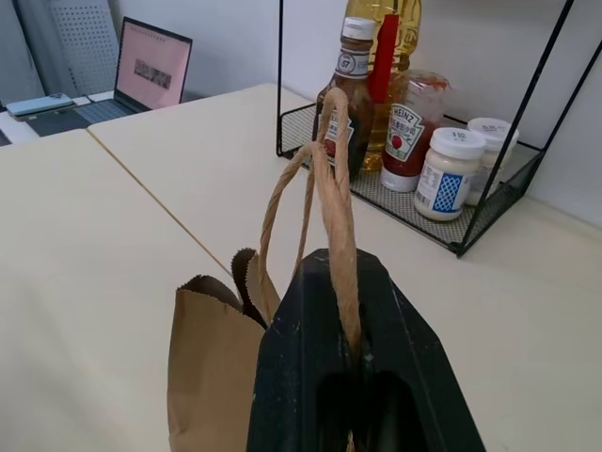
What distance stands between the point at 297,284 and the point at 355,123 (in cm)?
42.4

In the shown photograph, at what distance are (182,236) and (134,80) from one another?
2.715ft

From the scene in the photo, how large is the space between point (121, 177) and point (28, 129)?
653 mm

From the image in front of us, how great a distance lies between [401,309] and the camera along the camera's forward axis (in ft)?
0.218

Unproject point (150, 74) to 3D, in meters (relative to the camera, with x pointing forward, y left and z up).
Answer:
(0.982, 0.388, 0.395)

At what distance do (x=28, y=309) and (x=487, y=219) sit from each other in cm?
49.3

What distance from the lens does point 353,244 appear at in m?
0.067

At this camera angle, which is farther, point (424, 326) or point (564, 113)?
point (564, 113)

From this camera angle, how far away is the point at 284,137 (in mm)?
594

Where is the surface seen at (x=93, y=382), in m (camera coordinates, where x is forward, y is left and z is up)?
(0.270, 0.149, -0.118)

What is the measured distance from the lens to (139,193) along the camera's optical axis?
47.2cm

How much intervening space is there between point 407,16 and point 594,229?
35.7 centimetres

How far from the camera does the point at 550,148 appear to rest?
47.5cm

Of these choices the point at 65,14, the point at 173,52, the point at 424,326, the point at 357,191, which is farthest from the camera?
the point at 65,14

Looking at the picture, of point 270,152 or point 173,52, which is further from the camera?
point 173,52

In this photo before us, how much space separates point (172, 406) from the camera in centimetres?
21.2

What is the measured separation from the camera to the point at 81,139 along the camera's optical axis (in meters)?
0.583

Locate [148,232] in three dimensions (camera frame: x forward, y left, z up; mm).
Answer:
(413, 165, -10)

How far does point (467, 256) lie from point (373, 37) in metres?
0.279

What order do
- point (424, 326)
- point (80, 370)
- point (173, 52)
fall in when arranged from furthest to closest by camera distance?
1. point (173, 52)
2. point (80, 370)
3. point (424, 326)

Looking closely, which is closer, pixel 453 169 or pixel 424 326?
pixel 424 326

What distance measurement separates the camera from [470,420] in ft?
0.175

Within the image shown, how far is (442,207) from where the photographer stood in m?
0.435
